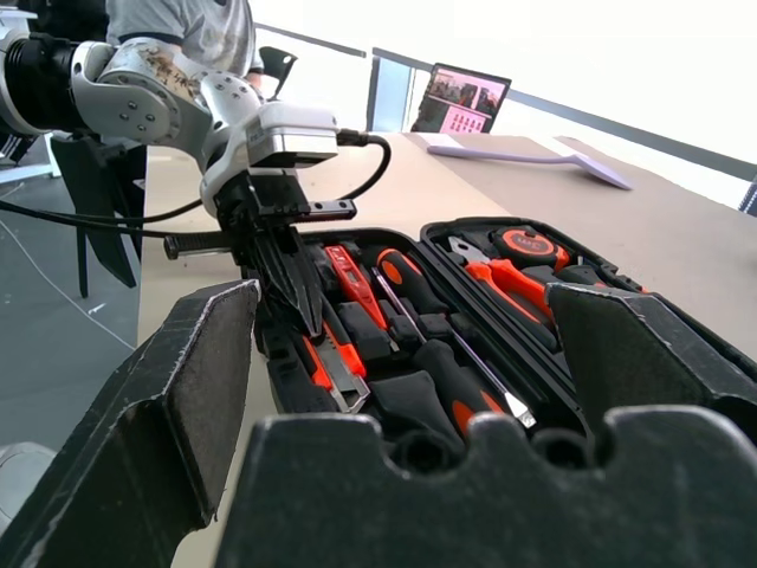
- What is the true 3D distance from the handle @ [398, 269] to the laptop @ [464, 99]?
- 92.7 cm
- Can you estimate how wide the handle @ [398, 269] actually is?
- 2.4 cm
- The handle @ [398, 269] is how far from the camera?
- 35.0 cm
